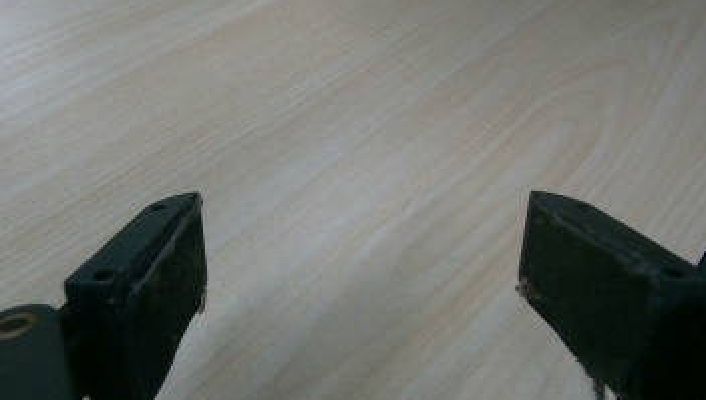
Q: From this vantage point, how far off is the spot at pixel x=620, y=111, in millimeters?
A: 191 millimeters
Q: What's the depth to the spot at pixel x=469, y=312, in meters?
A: 0.135 meters
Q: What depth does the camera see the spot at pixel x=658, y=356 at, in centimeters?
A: 6.9 centimeters
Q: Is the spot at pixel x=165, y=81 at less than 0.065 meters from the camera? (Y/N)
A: N
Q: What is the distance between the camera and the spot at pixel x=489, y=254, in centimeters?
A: 14.6 centimeters
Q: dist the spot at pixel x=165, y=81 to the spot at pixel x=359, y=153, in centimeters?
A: 7.9 centimeters
